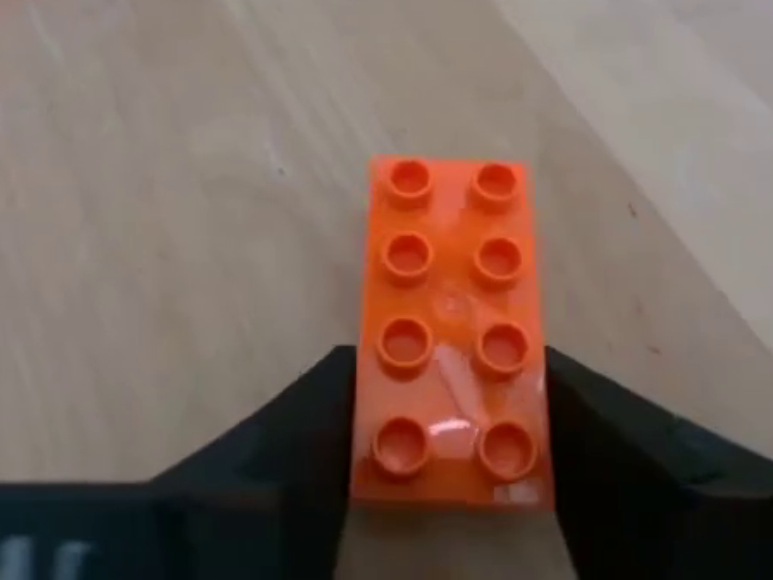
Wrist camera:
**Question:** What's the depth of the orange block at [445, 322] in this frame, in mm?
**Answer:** Roughly 94 mm.

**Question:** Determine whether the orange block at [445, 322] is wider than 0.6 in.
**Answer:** Yes.

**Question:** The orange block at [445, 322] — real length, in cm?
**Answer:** Roughly 6.2 cm.

